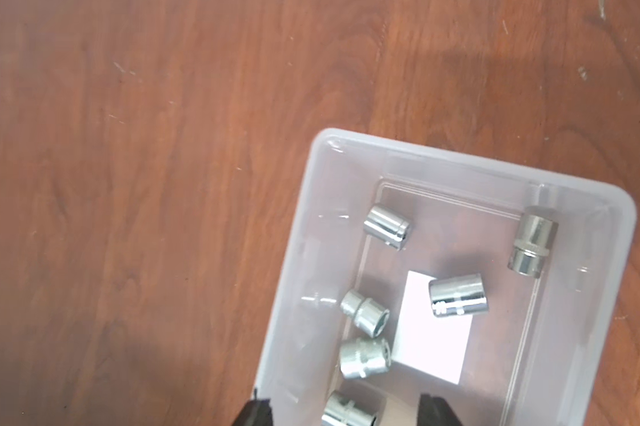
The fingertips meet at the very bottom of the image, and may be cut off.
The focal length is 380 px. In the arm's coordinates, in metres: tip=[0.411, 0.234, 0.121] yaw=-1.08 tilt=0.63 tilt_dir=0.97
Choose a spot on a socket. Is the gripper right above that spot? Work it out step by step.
Socket: pixel (350, 419)
Going straight down, the gripper lands at: (420, 328)
Error right in the picture: about -0.035 m
Error up in the picture: about -0.042 m
Picture right, in the arm's axes = (cos(yaw), sin(yaw)) = (cos(-1.08), sin(-1.08)) = (0.471, -0.882)
Picture up, in the arm's axes = (-sin(yaw), cos(yaw)) = (0.882, 0.471)
Move = error right * picture right + error up * picture up = -0.035 * (0.471, -0.882) + (-0.042) * (0.882, 0.471) = (-0.054, 0.011) m
Target = tip + move = (0.411, 0.234) + (-0.054, 0.011) = (0.357, 0.245) m
Distance to move = sqrt((-0.054)^2 + 0.011^2) = 0.055 m
Lined up (within 0.02 m)? 0.055 >= 0.02, so no
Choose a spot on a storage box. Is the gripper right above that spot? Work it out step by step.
Storage box: pixel (615, 248)
Going straight down, the gripper lands at: (420, 328)
Error right in the picture: about 0.070 m
Error up in the picture: about 0.041 m
Picture right, in the arm's axes = (cos(yaw), sin(yaw)) = (cos(-1.08), sin(-1.08)) = (0.471, -0.882)
Picture up, in the arm's axes = (-sin(yaw), cos(yaw)) = (0.882, 0.471)
Move = error right * picture right + error up * picture up = 0.070 * (0.471, -0.882) + 0.041 * (0.882, 0.471) = (0.069, -0.042) m
Target = tip + move = (0.411, 0.234) + (0.069, -0.042) = (0.480, 0.192) m
Distance to move = sqrt(0.069^2 + (-0.042)^2) = 0.081 m
Lined up (within 0.02 m)? 0.081 >= 0.02, so no
